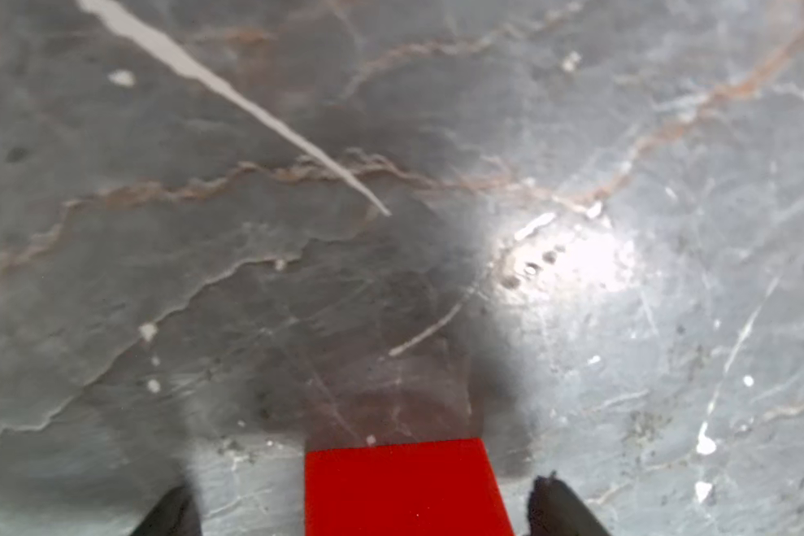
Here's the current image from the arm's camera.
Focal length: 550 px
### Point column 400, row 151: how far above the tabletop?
Around 0.000 m

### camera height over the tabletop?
Around 0.068 m

